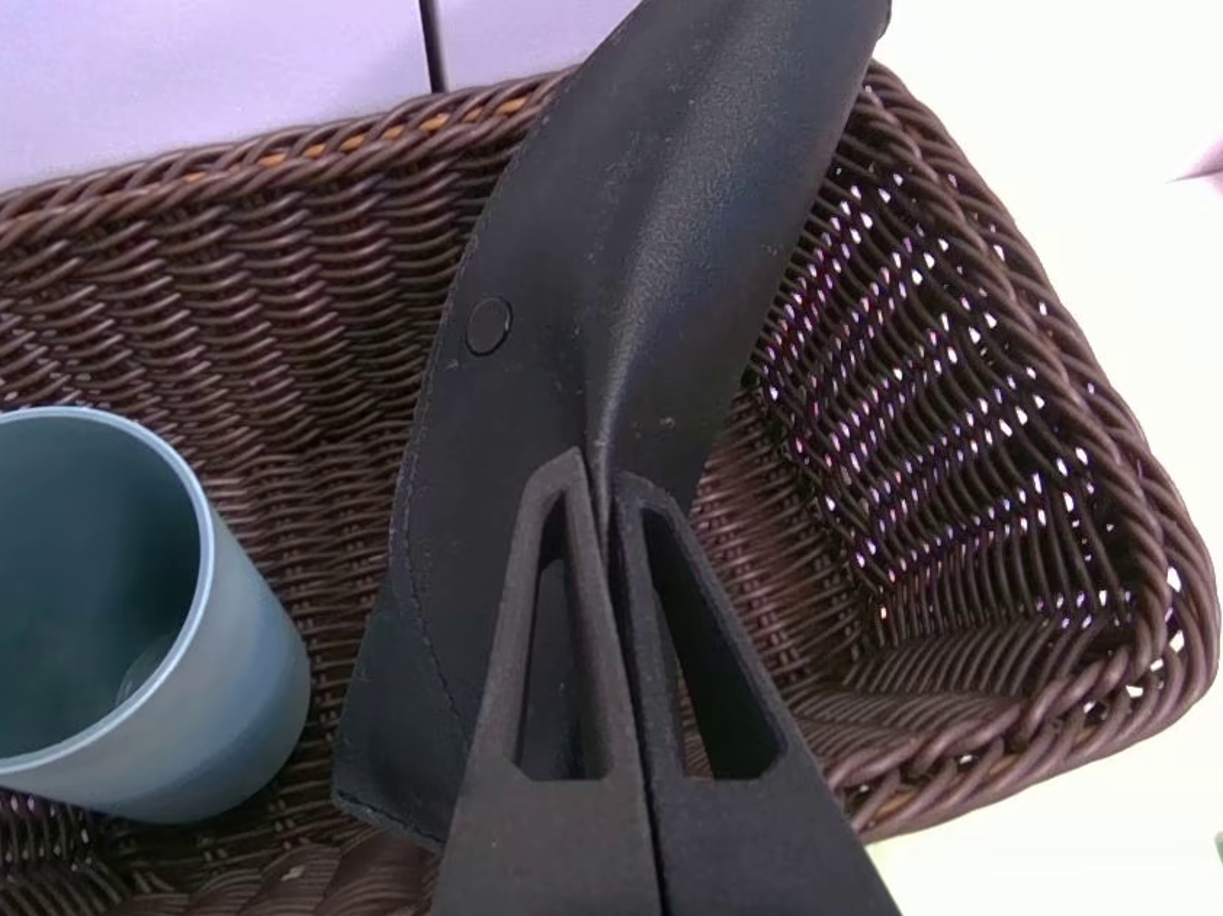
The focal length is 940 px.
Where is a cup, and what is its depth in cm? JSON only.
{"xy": [64, 655], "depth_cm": 24.6}
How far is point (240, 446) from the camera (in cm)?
30.5
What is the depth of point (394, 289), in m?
0.274
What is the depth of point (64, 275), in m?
0.242
